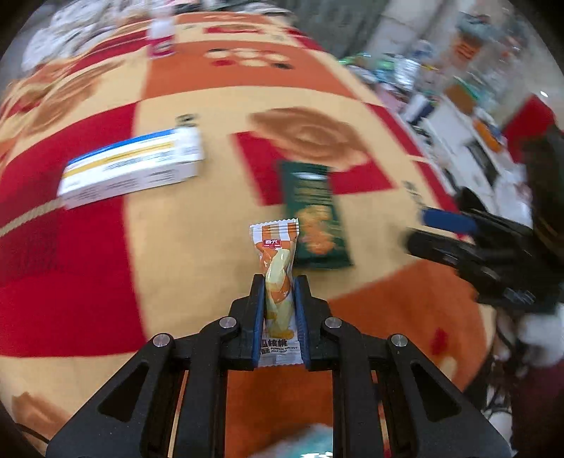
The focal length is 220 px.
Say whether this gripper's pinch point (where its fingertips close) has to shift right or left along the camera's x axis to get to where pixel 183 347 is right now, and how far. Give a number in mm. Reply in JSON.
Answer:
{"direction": "left", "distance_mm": 35}

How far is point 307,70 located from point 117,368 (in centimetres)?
47.3

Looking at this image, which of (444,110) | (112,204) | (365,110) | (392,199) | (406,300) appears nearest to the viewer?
(112,204)

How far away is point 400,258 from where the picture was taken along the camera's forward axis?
0.609 feet

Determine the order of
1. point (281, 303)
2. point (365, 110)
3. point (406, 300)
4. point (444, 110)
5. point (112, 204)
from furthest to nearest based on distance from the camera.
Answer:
point (444, 110) > point (365, 110) > point (406, 300) > point (112, 204) > point (281, 303)

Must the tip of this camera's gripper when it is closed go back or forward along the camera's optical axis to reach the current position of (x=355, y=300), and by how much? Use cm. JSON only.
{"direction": "forward", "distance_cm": 2.5}

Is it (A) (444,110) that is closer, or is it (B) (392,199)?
(B) (392,199)

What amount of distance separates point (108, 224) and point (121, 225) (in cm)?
1.3

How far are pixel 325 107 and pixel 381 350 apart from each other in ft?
0.969

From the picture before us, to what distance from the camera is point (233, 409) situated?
10.1 cm

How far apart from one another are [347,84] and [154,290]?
44.6 cm

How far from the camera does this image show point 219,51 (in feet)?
0.961

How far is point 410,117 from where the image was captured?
59.79 inches

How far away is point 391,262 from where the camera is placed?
0.181 m

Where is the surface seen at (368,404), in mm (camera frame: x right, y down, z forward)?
(23, 45, 39)

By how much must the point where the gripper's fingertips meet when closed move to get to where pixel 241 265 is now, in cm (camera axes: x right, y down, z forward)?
(-2.5, -1.1, 1.5)

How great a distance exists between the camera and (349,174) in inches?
8.43

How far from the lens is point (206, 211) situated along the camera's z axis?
0.512 feet

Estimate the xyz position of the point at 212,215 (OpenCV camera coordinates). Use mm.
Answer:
(-49, -11, 156)

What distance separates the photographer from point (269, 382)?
11.5cm

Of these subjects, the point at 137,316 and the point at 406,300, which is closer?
the point at 137,316

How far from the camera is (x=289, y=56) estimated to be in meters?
0.340

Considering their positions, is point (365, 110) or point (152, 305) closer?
point (152, 305)

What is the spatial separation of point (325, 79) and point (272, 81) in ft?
0.407

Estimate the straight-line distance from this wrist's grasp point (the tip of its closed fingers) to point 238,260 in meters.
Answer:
0.035

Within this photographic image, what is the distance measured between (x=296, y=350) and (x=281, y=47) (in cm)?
55.4

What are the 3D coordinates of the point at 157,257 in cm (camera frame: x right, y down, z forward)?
(-8.3, 1.8, 13.2)
